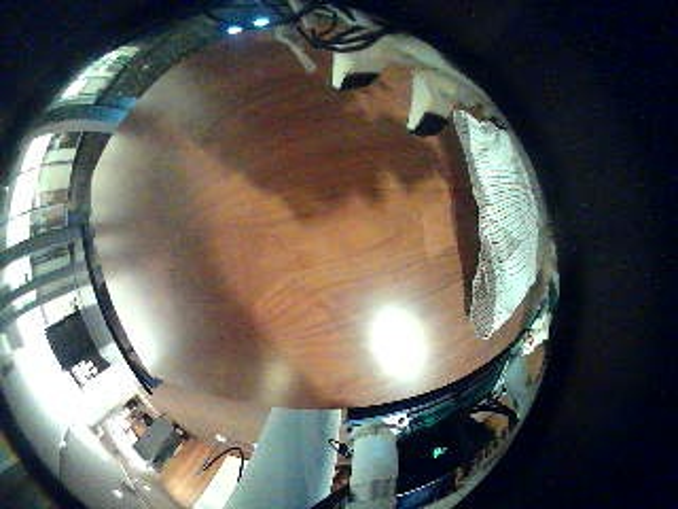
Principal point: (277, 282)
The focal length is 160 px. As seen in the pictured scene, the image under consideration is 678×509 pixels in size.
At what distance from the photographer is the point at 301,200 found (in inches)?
4.23

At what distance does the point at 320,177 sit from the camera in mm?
99

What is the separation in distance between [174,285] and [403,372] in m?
0.27

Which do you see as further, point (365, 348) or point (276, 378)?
point (276, 378)

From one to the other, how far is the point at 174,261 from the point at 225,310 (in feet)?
0.27

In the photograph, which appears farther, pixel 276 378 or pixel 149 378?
pixel 149 378

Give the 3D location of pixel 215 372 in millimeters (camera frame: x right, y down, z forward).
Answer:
(-87, 130, 201)

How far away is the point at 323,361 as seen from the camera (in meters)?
0.14

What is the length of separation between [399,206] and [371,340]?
0.11 meters

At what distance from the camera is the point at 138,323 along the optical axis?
9.64 inches

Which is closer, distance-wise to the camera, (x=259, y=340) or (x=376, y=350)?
(x=376, y=350)

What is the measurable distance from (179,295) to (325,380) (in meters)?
0.20

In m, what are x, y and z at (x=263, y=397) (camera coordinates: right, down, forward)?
(-0.017, 0.158, 0.186)

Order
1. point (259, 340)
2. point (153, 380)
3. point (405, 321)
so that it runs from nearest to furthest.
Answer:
point (405, 321)
point (259, 340)
point (153, 380)

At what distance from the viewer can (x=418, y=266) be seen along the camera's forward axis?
94mm

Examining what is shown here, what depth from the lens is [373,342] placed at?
12.1 cm

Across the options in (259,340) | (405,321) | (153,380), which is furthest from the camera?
(153,380)

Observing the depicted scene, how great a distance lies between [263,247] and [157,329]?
0.23 m

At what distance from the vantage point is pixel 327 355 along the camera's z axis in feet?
0.45

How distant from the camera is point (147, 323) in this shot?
229mm

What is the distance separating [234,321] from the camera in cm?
15.9

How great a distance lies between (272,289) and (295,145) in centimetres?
11.8

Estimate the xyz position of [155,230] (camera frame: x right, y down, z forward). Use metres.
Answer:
(-0.148, -0.064, 0.160)
